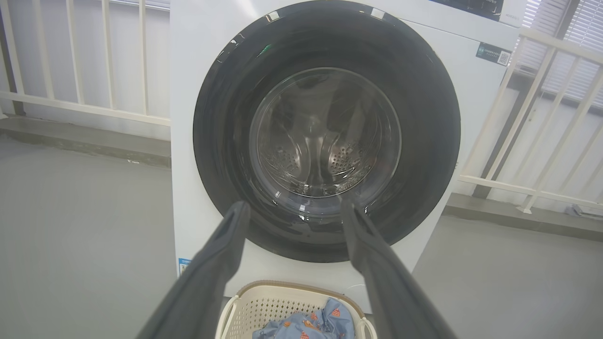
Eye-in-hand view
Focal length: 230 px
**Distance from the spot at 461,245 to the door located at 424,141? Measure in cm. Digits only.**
93

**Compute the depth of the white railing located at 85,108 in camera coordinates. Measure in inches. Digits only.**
46

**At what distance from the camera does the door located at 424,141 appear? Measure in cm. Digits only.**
41

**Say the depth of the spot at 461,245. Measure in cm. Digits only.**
106

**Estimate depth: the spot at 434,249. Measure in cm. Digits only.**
99

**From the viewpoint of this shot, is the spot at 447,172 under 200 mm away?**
No

